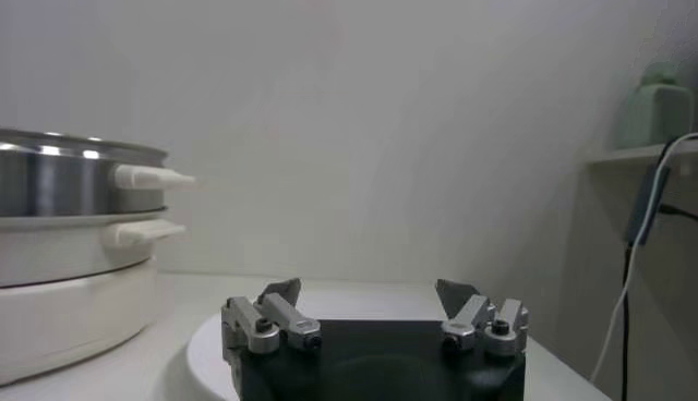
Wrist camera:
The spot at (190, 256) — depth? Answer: Around 71.8 cm
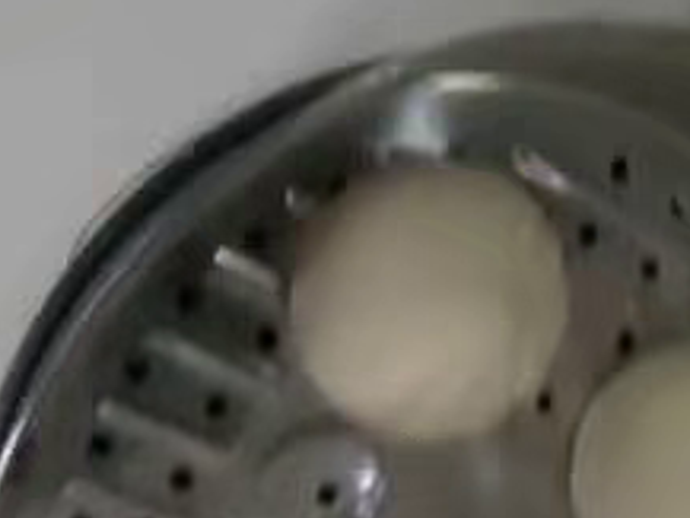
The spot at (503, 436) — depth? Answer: Around 31.5 cm
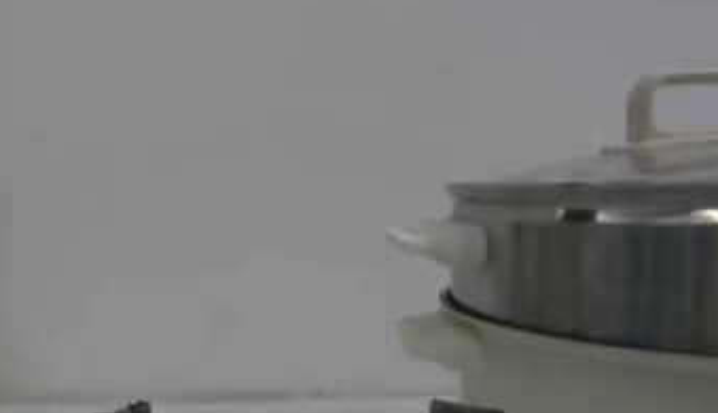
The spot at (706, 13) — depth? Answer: Around 76.7 cm
